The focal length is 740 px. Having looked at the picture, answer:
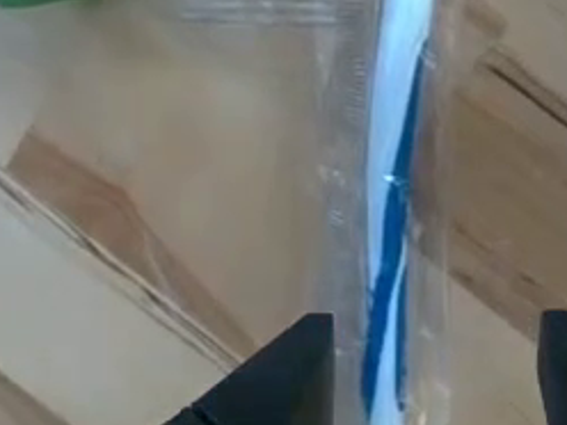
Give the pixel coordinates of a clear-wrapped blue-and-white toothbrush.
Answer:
[392, 234]

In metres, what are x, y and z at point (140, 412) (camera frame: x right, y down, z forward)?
(-0.032, 0.045, 0.174)

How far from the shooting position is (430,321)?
146 millimetres

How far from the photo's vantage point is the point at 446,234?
0.458 ft

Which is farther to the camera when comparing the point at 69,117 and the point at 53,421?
the point at 53,421

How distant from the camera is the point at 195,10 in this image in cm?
13.9

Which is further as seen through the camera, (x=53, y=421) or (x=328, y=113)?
(x=53, y=421)

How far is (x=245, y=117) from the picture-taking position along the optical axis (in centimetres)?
14.5

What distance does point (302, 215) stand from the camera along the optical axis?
5.80 inches

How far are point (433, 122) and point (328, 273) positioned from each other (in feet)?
0.123

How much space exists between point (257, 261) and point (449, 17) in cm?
6.2

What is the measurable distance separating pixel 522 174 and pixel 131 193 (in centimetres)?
7.9

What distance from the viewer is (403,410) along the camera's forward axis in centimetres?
15.0

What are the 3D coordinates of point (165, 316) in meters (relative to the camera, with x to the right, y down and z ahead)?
(-0.025, 0.022, 0.164)

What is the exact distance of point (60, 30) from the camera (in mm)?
151

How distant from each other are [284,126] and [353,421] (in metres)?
0.064

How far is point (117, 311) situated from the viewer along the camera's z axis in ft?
0.549

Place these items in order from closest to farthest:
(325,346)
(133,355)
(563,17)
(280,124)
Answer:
(325,346)
(563,17)
(280,124)
(133,355)
